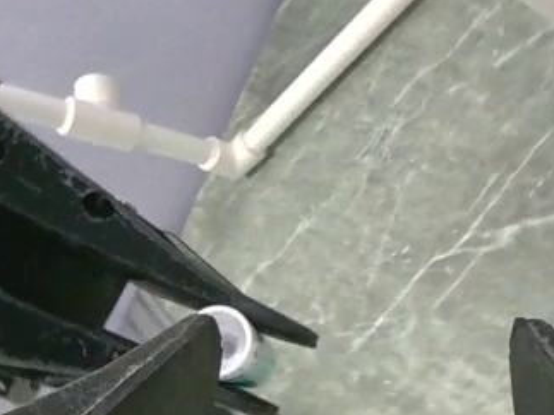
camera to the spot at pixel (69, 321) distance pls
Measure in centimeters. 22.5
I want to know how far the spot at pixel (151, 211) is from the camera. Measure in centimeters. 83.6
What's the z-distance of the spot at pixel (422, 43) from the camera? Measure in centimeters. 60.8
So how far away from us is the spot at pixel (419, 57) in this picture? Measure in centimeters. 60.7
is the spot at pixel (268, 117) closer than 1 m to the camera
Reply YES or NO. YES
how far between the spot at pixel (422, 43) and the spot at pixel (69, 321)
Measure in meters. 0.455
